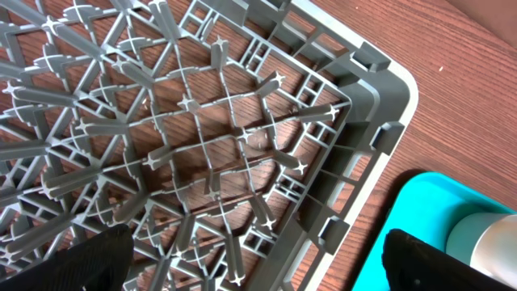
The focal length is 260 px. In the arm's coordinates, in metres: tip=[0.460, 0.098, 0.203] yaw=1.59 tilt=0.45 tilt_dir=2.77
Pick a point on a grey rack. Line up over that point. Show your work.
Grey rack: pixel (45, 212)
Going straight down, the gripper lands at: (225, 169)
Gap right in the image: about -0.179 m
Gap up in the image: about -0.042 m
Image right, in the arm's axes = (cos(yaw), sin(yaw)) = (cos(1.59), sin(1.59)) = (-0.019, 1.000)
Image up, in the arm's axes = (-sin(yaw), cos(yaw)) = (-1.000, -0.019)
Move = gap right * image right + gap up * image up = -0.179 * (-0.019, 1.000) + (-0.042) * (-1.000, -0.019) = (0.045, -0.178) m
New position = tip + move = (0.460, 0.098) + (0.045, -0.178) = (0.505, -0.080) m
Distance to move = sqrt(0.045^2 + (-0.178)^2) = 0.184 m
Lined up before the move (within 0.02 m)? 0.184 >= 0.02, so no
